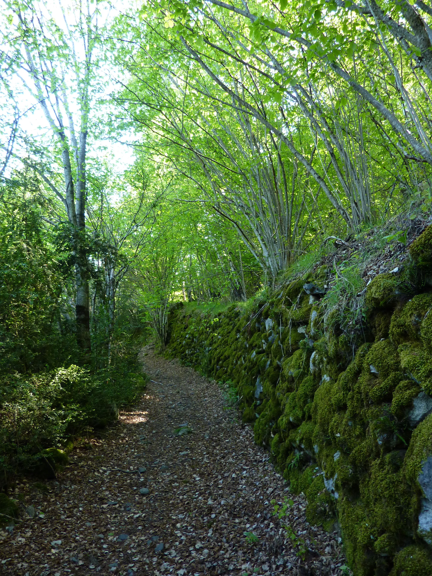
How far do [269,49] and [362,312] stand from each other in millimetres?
4310

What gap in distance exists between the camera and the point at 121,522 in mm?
3479

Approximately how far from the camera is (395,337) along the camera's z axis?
8.29 feet

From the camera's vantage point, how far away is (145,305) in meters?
12.9

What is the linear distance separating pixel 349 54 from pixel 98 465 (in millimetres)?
5786

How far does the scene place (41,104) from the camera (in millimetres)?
7215

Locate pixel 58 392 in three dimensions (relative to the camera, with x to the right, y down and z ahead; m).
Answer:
(-2.09, 1.39, 4.32)

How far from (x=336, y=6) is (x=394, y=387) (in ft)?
11.3

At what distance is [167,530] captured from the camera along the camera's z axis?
3309 mm

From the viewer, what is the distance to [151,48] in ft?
18.7

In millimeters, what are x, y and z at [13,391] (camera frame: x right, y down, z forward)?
(-2230, 1145, 3600)

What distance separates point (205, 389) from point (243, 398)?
8.61ft

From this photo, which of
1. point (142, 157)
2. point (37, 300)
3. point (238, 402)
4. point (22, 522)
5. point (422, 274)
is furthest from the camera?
point (142, 157)

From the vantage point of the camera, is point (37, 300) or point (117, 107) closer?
point (37, 300)

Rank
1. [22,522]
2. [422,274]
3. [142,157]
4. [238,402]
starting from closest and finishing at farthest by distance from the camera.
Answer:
1. [422,274]
2. [22,522]
3. [238,402]
4. [142,157]

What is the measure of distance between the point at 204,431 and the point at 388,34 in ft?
21.3

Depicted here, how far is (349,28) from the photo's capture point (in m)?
4.41

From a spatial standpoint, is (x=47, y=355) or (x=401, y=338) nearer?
(x=401, y=338)

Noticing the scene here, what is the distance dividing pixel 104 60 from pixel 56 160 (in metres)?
2.42

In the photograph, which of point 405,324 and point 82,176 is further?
point 82,176

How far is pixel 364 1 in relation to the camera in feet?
9.70

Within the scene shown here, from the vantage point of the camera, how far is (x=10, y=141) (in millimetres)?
5816

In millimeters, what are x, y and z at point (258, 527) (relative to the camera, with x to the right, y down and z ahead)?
(401, 2283, 3117)
